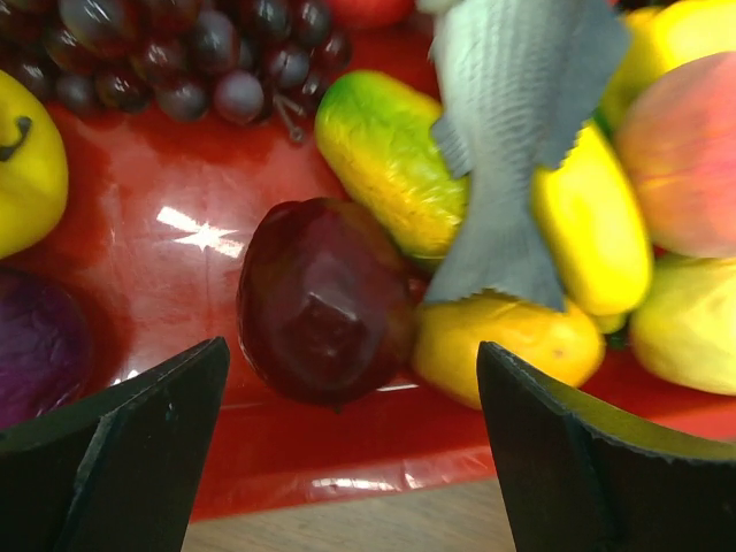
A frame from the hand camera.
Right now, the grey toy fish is 12.8 centimetres from the gripper tips.
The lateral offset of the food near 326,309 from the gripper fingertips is 1.0 centimetres left.
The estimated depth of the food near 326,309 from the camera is 16.4 centimetres.
